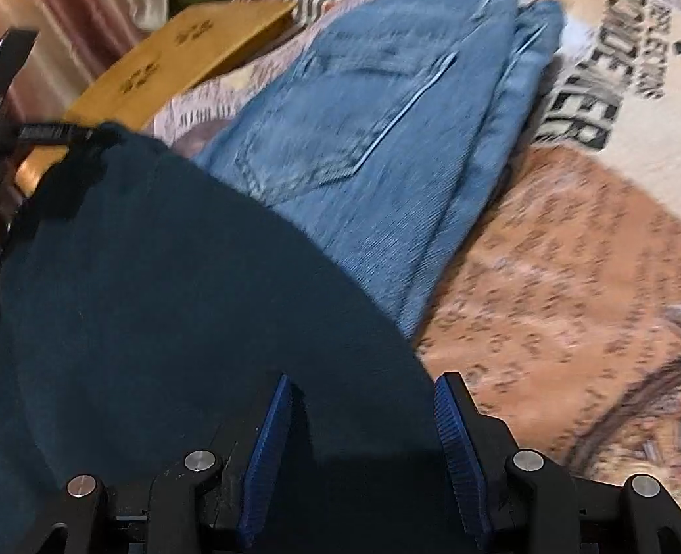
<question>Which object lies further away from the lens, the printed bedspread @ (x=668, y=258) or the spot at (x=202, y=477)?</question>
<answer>printed bedspread @ (x=668, y=258)</answer>
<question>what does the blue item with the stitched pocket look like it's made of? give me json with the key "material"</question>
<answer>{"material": "denim"}</answer>
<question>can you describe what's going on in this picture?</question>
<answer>a gripper with two black fingers that have blue pads is close to a dark navy or teal piece of fabric. behind it are folded blue jeans lying on a cloth printed with lettering, and a yellowish wooden-looking object sits near the top left. part of another black device shows at the left edge.</answer>
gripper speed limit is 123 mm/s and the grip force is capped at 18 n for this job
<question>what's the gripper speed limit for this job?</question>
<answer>the gripper speed limit is 123 mm/s.</answer>
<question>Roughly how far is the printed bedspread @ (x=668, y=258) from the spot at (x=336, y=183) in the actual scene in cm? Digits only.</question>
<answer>15.8</answer>
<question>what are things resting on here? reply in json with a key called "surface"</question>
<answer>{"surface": "a cloth printed with lettering in tan, cream and black"}</answer>
